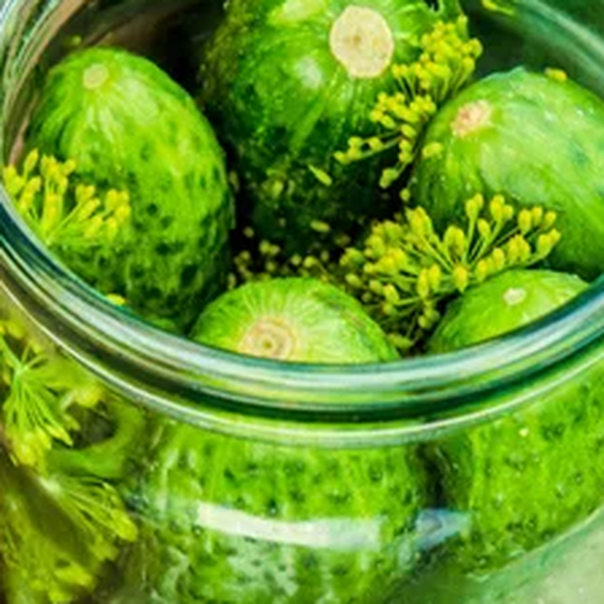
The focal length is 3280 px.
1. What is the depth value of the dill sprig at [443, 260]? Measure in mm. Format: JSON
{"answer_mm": 442}
